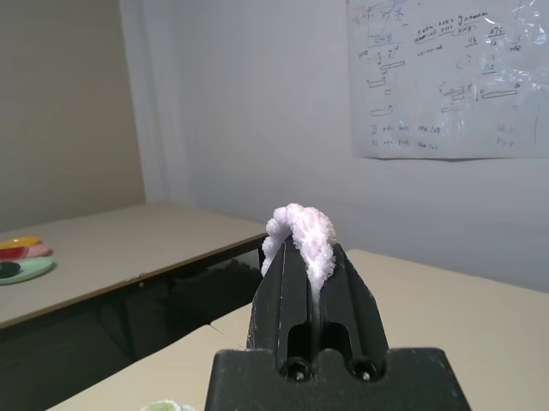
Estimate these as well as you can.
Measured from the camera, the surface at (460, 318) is 699mm away.
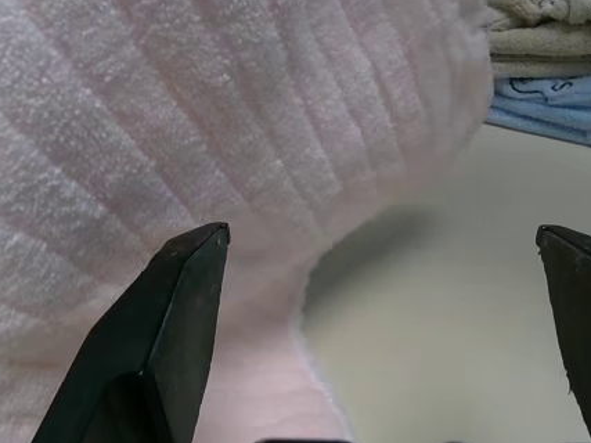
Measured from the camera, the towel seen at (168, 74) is 148mm away.
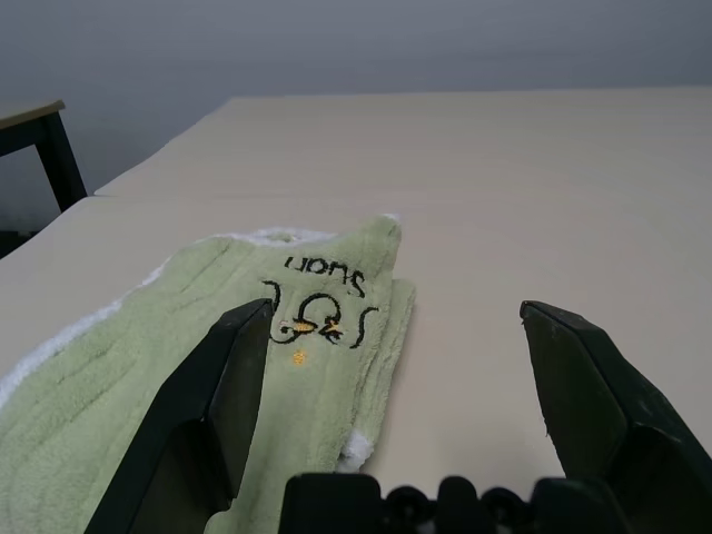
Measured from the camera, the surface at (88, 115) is 1304mm away.
